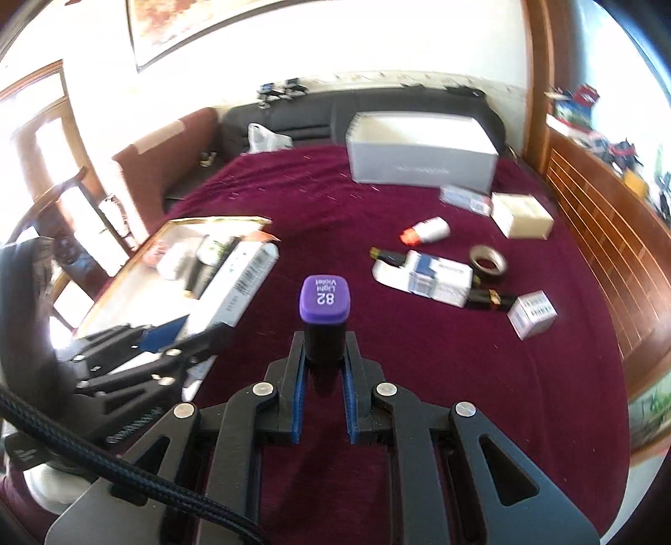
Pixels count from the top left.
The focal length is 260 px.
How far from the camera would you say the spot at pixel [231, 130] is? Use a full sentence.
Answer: The camera's distance to the spot at pixel [231, 130] comes out to 145.3 centimeters.
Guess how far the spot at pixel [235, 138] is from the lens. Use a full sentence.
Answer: Looking through the camera, the spot at pixel [235, 138] is about 146.6 centimeters away.
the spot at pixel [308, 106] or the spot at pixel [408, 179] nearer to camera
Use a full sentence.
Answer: Of the spot at pixel [308, 106] and the spot at pixel [408, 179], the shallower in depth is the spot at pixel [408, 179].
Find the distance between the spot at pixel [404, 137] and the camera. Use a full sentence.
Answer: The image puts the spot at pixel [404, 137] at a depth of 54.1 centimeters.
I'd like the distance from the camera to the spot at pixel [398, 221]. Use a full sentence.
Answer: The spot at pixel [398, 221] has a depth from the camera of 40.0 centimeters.
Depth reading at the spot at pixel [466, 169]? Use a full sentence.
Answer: Relative to the camera, the spot at pixel [466, 169] sits at a depth of 40.4 centimeters.
